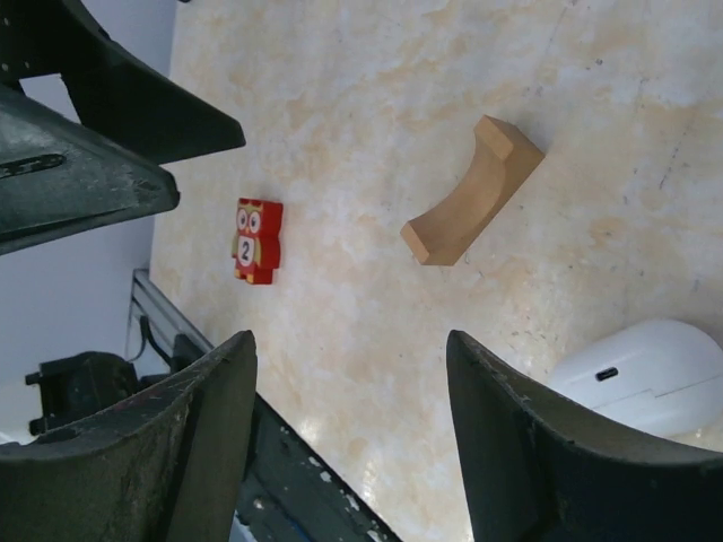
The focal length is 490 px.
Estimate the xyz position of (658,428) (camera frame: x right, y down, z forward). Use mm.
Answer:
(109, 58, 176)

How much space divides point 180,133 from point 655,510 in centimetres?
24.6

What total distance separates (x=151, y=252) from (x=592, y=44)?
602 millimetres

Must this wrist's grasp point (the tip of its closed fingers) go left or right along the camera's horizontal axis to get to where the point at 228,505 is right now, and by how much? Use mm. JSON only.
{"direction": "left", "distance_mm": 28}

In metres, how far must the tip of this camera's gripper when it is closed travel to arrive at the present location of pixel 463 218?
0.124

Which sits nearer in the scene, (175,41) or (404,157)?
(404,157)

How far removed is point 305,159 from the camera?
379mm

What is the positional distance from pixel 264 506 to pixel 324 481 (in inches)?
3.67

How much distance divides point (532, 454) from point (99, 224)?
0.149 m

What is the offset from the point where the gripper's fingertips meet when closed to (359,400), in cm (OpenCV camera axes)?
(0.2, 6.5, 17.8)

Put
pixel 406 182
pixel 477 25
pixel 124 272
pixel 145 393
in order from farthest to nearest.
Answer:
pixel 124 272, pixel 406 182, pixel 477 25, pixel 145 393

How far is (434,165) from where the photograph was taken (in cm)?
27.8

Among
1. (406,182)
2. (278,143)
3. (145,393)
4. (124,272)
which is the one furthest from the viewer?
(124,272)

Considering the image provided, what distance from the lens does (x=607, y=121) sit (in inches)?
8.01

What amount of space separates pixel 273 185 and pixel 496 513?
0.356 metres

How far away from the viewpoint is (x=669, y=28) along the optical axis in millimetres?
186

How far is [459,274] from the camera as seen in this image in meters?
0.263

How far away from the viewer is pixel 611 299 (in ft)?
0.660

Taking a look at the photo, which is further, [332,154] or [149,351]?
[149,351]

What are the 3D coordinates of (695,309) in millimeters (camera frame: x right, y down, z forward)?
(124, 14, 178)

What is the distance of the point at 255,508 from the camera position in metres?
0.424

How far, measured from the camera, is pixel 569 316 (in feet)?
0.706

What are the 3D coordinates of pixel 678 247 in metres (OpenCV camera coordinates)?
(0.120, -0.009, 0.183)

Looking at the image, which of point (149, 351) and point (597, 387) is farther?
point (149, 351)

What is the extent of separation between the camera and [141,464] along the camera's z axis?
2.70 inches

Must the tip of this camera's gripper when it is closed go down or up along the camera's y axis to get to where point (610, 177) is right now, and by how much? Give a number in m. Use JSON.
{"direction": "up", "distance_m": 0.060}

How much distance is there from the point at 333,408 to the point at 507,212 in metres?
0.191
